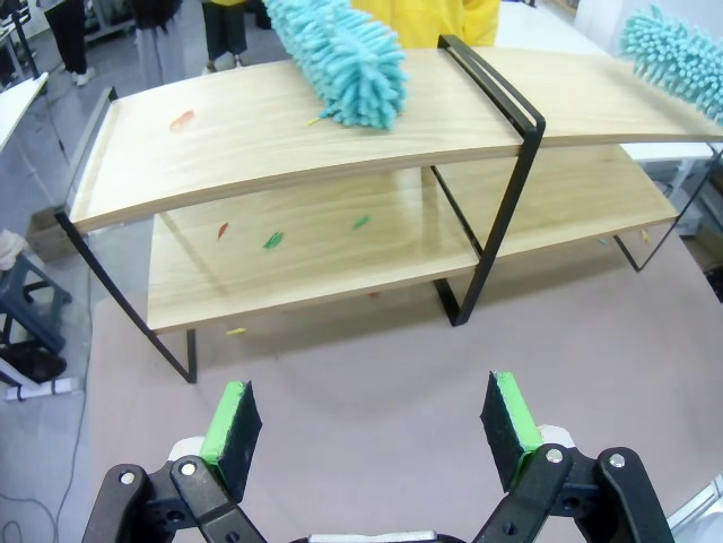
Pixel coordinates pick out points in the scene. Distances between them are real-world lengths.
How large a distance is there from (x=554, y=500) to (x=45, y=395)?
1945 mm

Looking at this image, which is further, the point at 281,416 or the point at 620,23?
the point at 620,23

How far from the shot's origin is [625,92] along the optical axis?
1.361 feet

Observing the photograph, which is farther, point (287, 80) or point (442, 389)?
point (442, 389)

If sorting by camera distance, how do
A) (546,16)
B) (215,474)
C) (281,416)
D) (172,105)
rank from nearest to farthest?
(215,474), (172,105), (281,416), (546,16)

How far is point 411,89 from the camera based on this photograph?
0.37m

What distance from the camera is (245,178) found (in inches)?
11.71

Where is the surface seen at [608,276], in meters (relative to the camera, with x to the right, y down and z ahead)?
(0.457, -0.002, 0.666)

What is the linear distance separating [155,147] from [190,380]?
13.64 inches

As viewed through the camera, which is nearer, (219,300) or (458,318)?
(219,300)

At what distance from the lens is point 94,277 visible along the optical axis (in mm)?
1688

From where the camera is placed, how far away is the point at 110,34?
3666 mm

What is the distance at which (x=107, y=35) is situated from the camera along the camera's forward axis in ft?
12.04

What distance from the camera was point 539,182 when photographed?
565 millimetres

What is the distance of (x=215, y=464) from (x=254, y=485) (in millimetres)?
452

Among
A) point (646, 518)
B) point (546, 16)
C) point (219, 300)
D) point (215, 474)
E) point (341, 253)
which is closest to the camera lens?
point (646, 518)

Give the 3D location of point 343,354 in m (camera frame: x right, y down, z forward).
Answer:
(-0.025, 0.111, 0.585)

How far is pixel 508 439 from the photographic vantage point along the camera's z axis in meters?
0.10

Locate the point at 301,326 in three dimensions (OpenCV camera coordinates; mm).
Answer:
(-90, 73, 608)

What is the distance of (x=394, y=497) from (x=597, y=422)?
0.32 m

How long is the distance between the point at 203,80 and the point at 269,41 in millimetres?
3402

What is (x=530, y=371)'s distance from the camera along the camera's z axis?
1.864ft

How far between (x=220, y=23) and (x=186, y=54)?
2.491 ft
